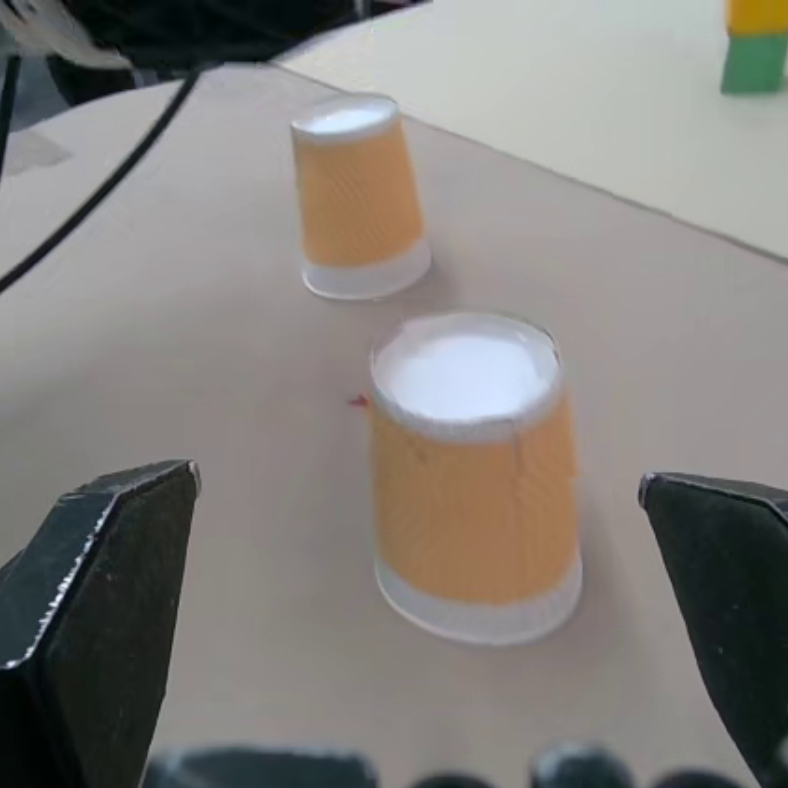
Prompt: From this vantage point, how far off is the tan cup seen at (366,251) in millimetres? Leave out the unit.
Response: 380

Prompt: Any idea how wide the tan cup seen at (366,251) is in millimetres? Leave out the unit.
Response: 60

Prompt: Need the tan cup seen at (366,251)'s length. [millimetres] Leave out the unit.
Response: 101

